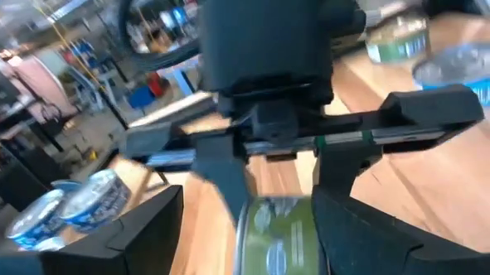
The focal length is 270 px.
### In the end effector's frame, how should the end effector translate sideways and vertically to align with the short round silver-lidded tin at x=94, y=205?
Left 16.8 centimeters, then down 11.4 centimeters.

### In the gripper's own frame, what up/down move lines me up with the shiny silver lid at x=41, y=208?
Down 15.0 centimeters.

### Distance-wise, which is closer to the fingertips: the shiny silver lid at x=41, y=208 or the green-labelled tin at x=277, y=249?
The green-labelled tin.

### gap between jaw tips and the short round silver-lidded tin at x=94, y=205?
About 27.2 centimeters.

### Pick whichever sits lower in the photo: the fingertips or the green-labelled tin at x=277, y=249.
The green-labelled tin at x=277, y=249.

